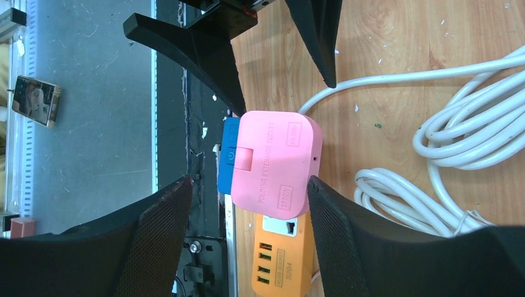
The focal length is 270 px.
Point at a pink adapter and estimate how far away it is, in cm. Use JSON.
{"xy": [279, 140], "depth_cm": 16.3}
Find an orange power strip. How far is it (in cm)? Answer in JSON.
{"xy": [283, 250], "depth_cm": 23.8}
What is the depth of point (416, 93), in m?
0.226
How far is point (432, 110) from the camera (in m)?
0.220
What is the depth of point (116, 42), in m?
0.416
